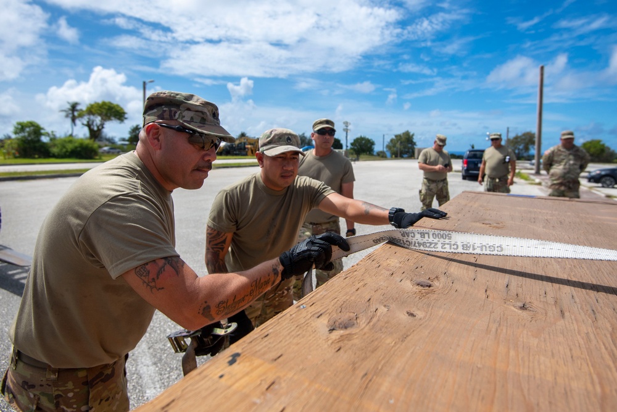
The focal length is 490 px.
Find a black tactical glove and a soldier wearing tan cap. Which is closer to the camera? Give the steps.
Black tactical glove: pixel (311, 254), depth: about 121.8 cm
Soldier wearing tan cap: pixel (279, 217), depth: about 191.2 cm
Compare the depths: 121.8 < 191.2
Closer: black tactical glove
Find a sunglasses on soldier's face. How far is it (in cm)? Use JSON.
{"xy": [197, 137], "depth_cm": 125.2}
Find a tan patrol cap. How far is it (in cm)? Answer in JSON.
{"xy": [279, 142], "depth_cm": 195.8}
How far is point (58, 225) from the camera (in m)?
1.125
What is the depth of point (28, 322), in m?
1.209
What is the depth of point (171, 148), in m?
1.245
